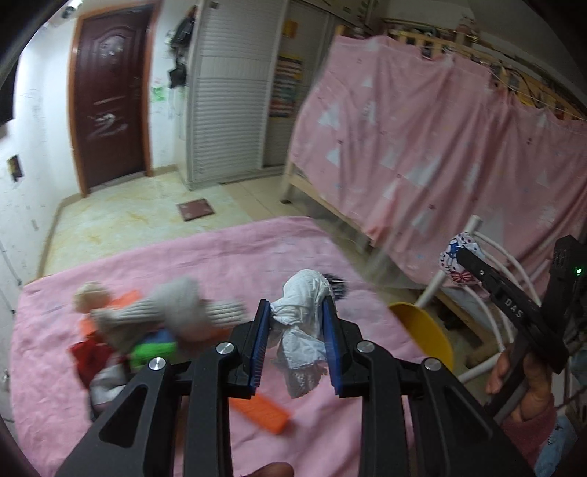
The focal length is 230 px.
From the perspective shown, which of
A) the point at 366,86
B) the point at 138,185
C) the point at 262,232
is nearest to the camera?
the point at 262,232

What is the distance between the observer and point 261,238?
353 millimetres

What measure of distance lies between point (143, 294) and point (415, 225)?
48.83 inches

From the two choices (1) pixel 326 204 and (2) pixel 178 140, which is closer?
(1) pixel 326 204

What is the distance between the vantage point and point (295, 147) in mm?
1620

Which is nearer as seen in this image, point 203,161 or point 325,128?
point 325,128

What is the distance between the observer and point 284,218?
1.296 feet

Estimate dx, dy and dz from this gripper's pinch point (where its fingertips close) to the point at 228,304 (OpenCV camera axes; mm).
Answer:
(-61, 15, 67)

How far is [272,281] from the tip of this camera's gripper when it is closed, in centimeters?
17.1

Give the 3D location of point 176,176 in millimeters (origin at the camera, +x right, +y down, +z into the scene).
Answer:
(-1268, -793, 2089)

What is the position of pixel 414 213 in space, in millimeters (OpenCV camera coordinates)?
(654, -202, 1102)

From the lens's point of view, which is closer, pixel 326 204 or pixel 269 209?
pixel 326 204

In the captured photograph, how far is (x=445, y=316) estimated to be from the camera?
4.009ft

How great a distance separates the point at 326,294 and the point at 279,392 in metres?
0.14

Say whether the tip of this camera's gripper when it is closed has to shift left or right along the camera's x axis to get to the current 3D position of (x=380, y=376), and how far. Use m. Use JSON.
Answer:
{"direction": "right", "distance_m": 0.027}

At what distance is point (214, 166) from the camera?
1.92 metres

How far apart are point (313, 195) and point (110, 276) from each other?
152.7 cm

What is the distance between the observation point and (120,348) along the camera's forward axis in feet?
0.49

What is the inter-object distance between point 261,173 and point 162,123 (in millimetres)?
1240

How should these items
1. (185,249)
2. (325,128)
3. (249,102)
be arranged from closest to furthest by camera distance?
(185,249), (325,128), (249,102)

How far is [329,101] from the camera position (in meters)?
1.32

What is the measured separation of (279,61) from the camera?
156.6 centimetres

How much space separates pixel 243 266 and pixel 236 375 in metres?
0.25

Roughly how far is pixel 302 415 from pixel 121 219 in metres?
1.96

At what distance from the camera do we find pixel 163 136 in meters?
1.86

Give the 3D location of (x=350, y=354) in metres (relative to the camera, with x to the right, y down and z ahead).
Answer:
(0.021, 0.038, 0.075)

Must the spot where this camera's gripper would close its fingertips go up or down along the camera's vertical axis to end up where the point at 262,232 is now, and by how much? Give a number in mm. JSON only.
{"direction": "up", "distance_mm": 64}
